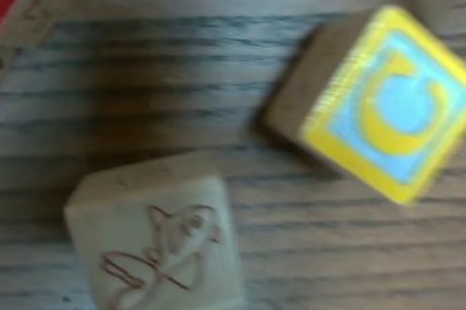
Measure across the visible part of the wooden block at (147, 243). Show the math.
Actual size ~ 2.9 cm
Endpoints: (82, 259), (232, 223)
Size in the image = sqrt((232 - 82)**2 + (259 - 223)**2) = 154 px
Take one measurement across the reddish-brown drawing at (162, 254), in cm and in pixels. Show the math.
Actual size ~ 2.4 cm
Endpoints: (101, 267), (221, 243)
Size in the image = sqrt((221 - 101)**2 + (267 - 243)**2) = 122 px
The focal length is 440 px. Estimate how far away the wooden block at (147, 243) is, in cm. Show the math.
Distance = focal length * actual size / size in the image = 440 * 2.9 / 154 = 8.3 cm
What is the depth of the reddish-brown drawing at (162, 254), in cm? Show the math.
Distance = focal length * actual size / size in the image = 440 * 2.4 / 122 = 8.7 cm
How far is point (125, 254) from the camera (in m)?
0.085
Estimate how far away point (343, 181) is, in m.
0.121
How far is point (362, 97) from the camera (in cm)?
8.4
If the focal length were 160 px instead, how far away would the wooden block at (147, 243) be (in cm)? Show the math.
Distance = focal length * actual size / size in the image = 160 * 2.9 / 154 = 3.0 cm
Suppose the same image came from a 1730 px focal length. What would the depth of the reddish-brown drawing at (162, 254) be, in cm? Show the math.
Distance = focal length * actual size / size in the image = 1730 * 2.4 / 122 = 34.0 cm
